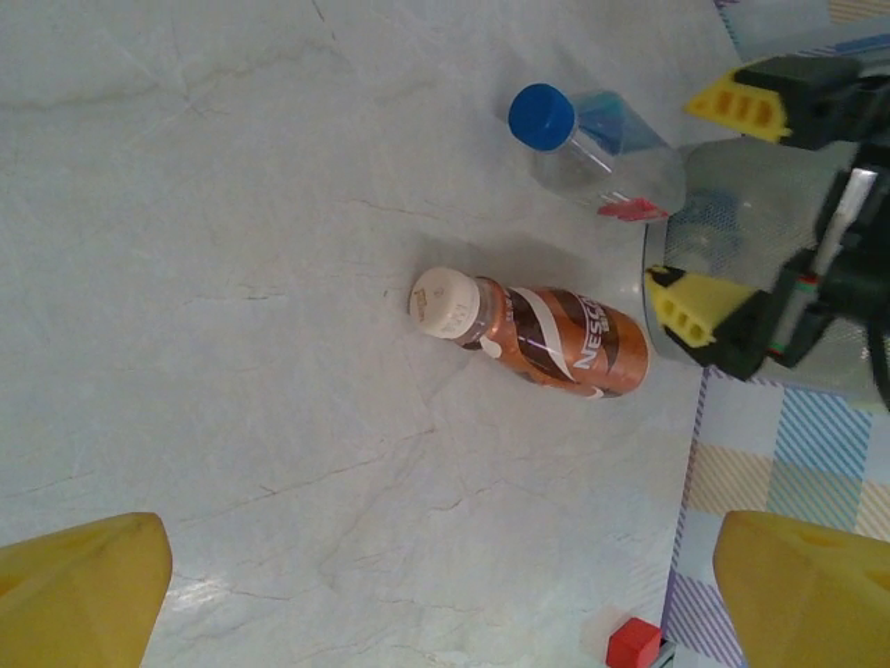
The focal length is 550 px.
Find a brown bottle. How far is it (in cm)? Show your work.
Location: (561, 340)
Edges: (518, 372), (540, 289)
Span in the image = sqrt((540 - 518)^2 + (372 - 289)^2) = 86 px
Physical span ≈ 4.5 cm
Depth = focal length * physical span / span in the image = 550 * 4.5 / 86 = 28.8 cm
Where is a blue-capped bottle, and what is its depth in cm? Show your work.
Location: (601, 156)
Edges: (574, 201), (623, 101)
Span in the image = sqrt((623 - 574)^2 + (201 - 101)^2) = 111 px
Physical span ≈ 6.3 cm
Depth = focal length * physical span / span in the image = 550 * 6.3 / 111 = 31.2 cm
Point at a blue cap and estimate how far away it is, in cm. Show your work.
Location: (543, 112)
Edges: (518, 94), (565, 141)
Span in the image = sqrt((565 - 518)^2 + (141 - 94)^2) = 66 px
Physical span ≈ 3.5 cm
Depth = focal length * physical span / span in the image = 550 * 3.5 / 66 = 29.2 cm
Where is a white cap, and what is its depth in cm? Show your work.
Location: (442, 305)
Edges: (433, 336), (455, 270)
Span in the image = sqrt((455 - 433)^2 + (336 - 270)^2) = 70 px
Physical span ≈ 3.2 cm
Depth = focal length * physical span / span in the image = 550 * 3.2 / 70 = 25.1 cm
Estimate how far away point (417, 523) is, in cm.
29.3
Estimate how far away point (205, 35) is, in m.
0.18
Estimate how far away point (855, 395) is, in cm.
44.1
